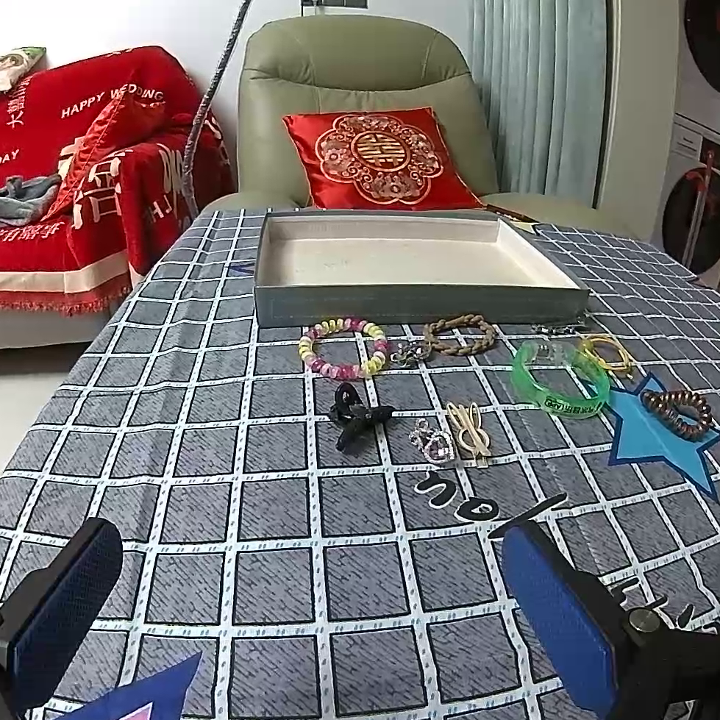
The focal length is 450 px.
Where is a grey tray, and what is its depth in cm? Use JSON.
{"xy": [371, 265], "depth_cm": 44.2}
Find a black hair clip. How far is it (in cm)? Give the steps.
Pixel: (347, 410)
Edge pixels: (338, 449), (363, 404)
Size in the image = √((363 - 338)² + (449 - 404)²) = 51 px
Physical size ≈ 2.8 cm
Distance = focal length × physical size / size in the image = 450 × 2.8 / 51 = 24.7 cm
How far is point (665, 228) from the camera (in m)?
1.290
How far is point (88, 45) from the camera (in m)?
1.295
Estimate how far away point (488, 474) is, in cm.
22.8
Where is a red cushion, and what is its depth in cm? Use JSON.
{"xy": [363, 158], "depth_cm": 97.3}
